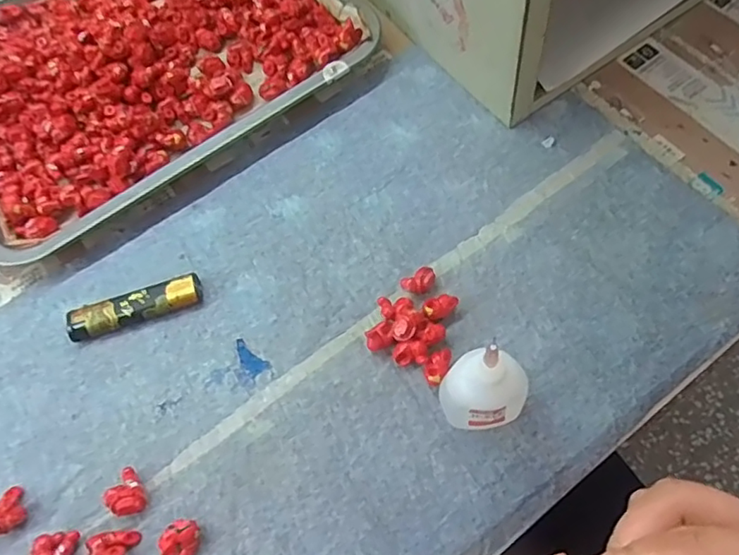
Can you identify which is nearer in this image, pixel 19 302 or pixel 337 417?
pixel 337 417

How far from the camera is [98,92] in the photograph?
0.41 meters

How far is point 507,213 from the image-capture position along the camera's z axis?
365mm

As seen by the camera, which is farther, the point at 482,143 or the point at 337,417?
the point at 482,143

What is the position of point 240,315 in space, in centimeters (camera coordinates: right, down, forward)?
(-7.9, 2.3, 35.8)

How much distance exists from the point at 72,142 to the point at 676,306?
0.41 m

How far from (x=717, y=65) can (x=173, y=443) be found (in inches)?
17.53

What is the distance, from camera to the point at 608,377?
31.2cm

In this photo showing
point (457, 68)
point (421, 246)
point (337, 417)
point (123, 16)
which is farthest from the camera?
point (123, 16)

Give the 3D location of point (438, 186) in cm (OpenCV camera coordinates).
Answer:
(4.7, -6.1, 38.2)

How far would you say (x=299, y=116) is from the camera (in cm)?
42.2

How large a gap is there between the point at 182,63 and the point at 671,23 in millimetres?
376

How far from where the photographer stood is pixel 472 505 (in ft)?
0.97

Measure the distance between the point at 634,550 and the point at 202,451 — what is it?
227 millimetres

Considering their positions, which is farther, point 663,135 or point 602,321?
point 663,135

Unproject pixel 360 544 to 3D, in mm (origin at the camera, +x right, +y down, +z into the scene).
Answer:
(-4, 138, 295)

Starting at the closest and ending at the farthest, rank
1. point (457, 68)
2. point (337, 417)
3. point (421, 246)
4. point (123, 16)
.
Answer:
point (337, 417) → point (421, 246) → point (457, 68) → point (123, 16)

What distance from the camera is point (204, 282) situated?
0.37 meters

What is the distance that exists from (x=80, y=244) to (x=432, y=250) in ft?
0.78

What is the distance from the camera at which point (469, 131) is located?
1.301ft

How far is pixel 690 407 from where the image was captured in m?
0.95

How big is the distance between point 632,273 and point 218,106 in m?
0.30

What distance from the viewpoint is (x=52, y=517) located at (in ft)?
1.05
